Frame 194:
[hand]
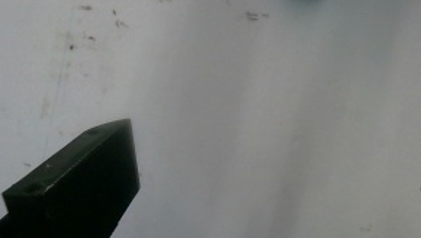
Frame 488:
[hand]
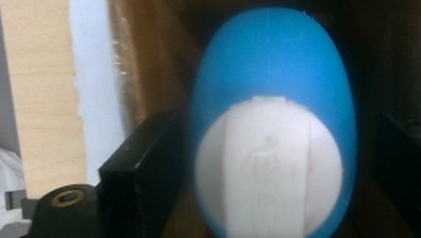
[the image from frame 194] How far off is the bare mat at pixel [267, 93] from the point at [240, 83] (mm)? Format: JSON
{"estimate_mm": 21}
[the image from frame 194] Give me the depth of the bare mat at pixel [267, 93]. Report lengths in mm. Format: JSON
{"estimate_mm": 217}
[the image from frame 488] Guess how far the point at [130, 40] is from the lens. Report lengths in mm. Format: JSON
{"estimate_mm": 107}
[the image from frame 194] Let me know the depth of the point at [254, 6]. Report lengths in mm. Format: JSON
{"estimate_mm": 223}
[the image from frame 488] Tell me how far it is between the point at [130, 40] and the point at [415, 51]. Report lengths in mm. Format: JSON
{"estimate_mm": 92}
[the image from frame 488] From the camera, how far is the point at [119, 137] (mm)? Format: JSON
{"estimate_mm": 294}
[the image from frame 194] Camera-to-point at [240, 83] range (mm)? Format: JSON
{"estimate_mm": 222}
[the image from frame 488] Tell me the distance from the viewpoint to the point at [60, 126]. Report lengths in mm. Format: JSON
{"estimate_mm": 321}
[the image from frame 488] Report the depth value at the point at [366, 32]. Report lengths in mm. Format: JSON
{"estimate_mm": 140}
